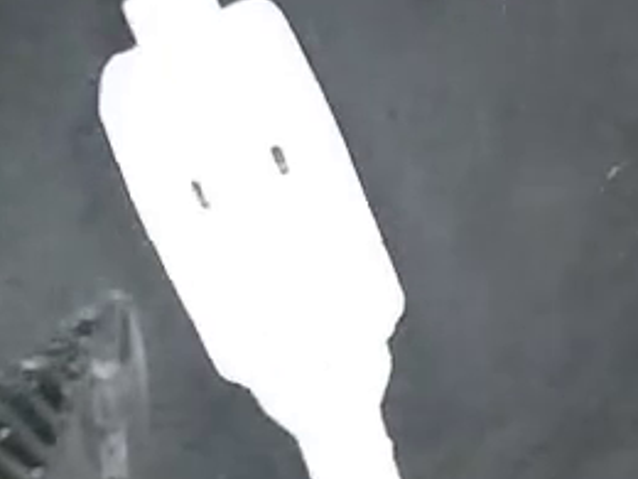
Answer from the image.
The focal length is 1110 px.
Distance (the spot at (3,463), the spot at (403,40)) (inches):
3.6
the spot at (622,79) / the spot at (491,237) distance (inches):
1.2
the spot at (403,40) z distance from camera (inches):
6.5
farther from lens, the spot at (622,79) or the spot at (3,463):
spot at (622,79)
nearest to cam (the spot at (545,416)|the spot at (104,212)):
spot at (104,212)
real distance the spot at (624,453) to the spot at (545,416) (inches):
0.6
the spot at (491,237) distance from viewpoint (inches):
7.0
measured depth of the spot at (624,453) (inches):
7.8
